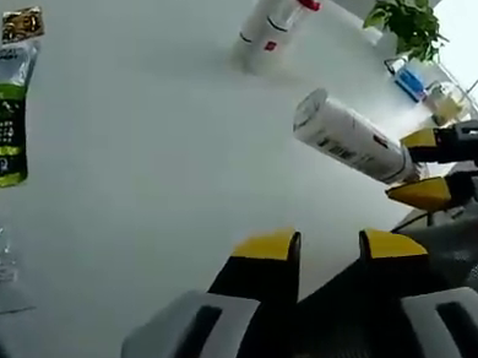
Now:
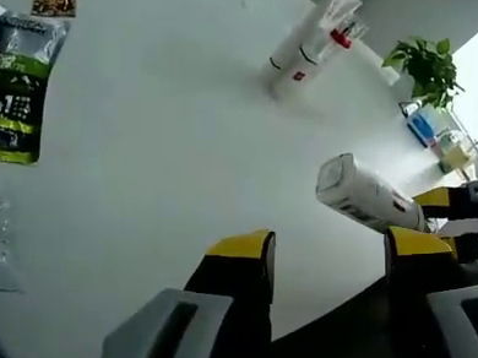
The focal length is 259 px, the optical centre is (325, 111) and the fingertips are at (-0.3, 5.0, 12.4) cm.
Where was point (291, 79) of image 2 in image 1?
[263, 50]
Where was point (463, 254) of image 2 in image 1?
[457, 192]
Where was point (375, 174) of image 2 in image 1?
[351, 111]
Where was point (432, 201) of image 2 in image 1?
[418, 142]
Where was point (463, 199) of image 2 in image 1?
[451, 138]
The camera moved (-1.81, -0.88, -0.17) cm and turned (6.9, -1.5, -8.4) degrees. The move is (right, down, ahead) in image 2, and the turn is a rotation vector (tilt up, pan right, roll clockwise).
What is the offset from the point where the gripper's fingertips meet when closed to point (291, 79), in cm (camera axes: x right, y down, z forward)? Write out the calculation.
Match in image 1: (263, 50)
Lens distortion: small
With the camera's turn undone = (263, 50) rotated by (-6.9, 1.5, 8.4) degrees = (278, 75)
Disparity in x = 278 − 291 = -13 px
Pixels from centre = 278 − 325 = -47 px
Depth = (focal length × move right − pixels from centre × move ahead) / disparity = (259 × (-1.81) − (-47) × (-0.17)) / (-13) = (-468.79 − 7.99) / (-13) = -476.78 / (-13) = 36.7 cm
Right of the camera ≈ -4.9 cm
Down from the camera ≈ -4.7 cm
From the fingertips = (right, down, depth) − fingertips = (-4.9, -4.7, 36.7) − (-0.3, 5.0, 12.4) = (-4.6, -9.7, 24.3) cm
Would closing now pinch that exact spot? no
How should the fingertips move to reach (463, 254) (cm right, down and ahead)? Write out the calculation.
Match in image 1: (457, 192)
Lens distortion: too large to triangulate
Depth ≈ 15.9 cm
Right of the camera ≈ 10.8 cm
Down from the camera ≈ 11.2 cm
From the fingertips = (right, down, depth) − fingertips = (10.8, 11.2, 15.9) − (-0.3, 5.0, 12.4) = (11.1, 6.2, 3.5) cm
Would closing now pinch that exact spot? no
